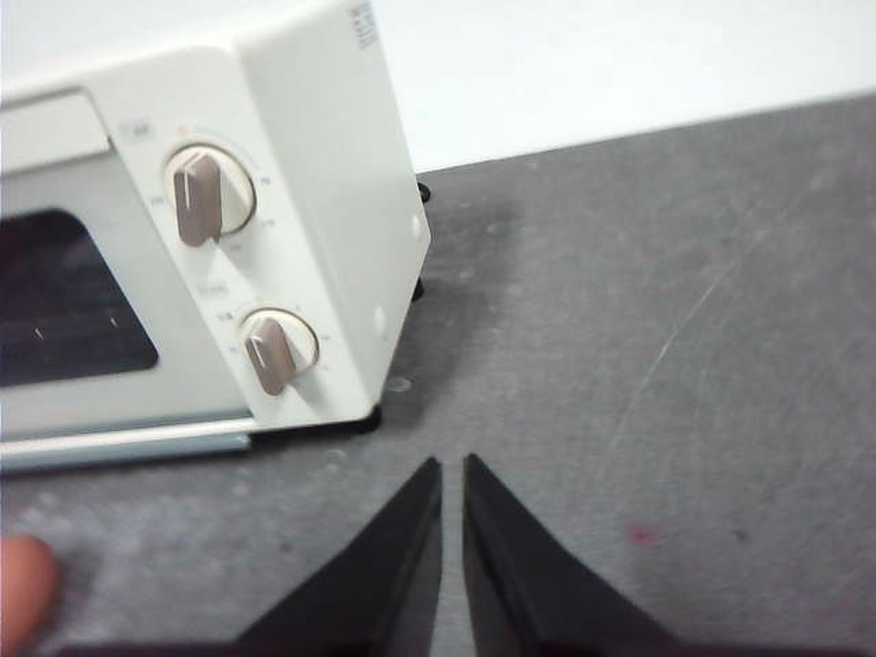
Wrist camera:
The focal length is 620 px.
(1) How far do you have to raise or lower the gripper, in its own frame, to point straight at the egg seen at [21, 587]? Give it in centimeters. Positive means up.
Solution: -12.8
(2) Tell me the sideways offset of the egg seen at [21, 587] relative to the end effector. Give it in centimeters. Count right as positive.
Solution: -18.4
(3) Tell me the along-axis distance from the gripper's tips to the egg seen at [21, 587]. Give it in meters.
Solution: 0.102
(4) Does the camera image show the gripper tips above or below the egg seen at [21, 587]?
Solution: above
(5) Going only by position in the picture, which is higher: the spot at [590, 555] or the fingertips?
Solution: the fingertips
